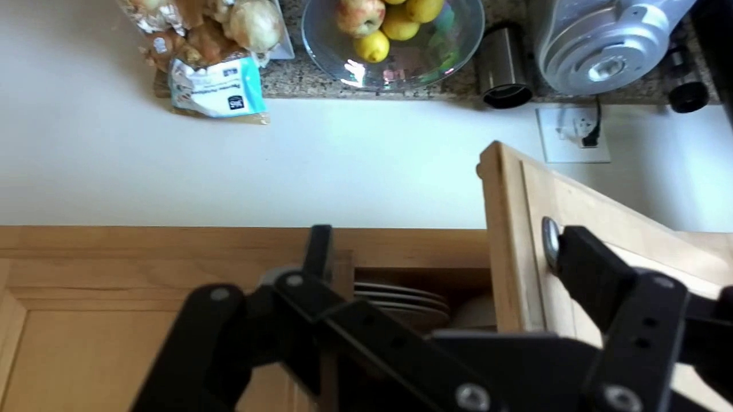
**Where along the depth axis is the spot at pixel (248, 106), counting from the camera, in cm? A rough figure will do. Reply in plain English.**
80 cm from the camera.

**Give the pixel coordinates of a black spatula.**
I can't spot any black spatula.

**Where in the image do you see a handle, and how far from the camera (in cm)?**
(550, 241), 17 cm

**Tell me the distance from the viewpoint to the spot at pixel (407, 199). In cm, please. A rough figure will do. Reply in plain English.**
About 78 cm from the camera.

